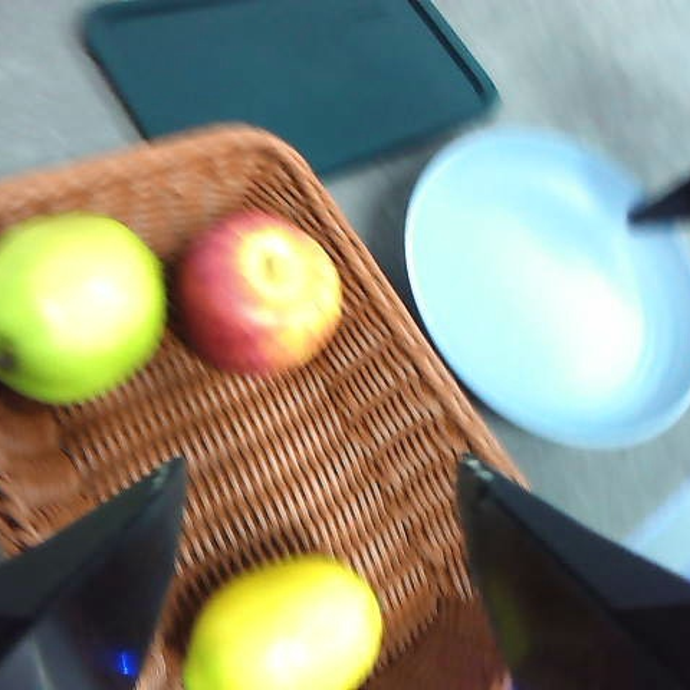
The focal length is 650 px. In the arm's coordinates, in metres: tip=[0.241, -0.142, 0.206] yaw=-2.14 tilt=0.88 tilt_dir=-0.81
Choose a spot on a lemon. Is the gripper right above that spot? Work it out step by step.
Lemon: at (283, 626)
Spot straight below the gripper: (218, 599)
Offset right in the image ≈ 0.023 m
Offset up in the image ≈ -0.009 m
Image right, in the arm's axes = (cos(yaw), sin(yaw)) = (cos(-2.14), sin(-2.14)) = (-0.539, -0.842)
Image up, in the arm's axes = (-sin(yaw), cos(yaw)) = (0.842, -0.539)
Move = offset right × image right + offset up × image up = 0.023 × (-0.539, -0.842) + (-0.009) × (0.842, -0.539) = (-0.020, -0.015) m
New position = tip + move = (0.241, -0.142) + (-0.020, -0.015) = (0.221, -0.157) m
Length of the move = √((-0.020)² + (-0.015)²) = 0.025 m
Lined up (within 0.02 m)? 0.025 ≥ 0.02, so no
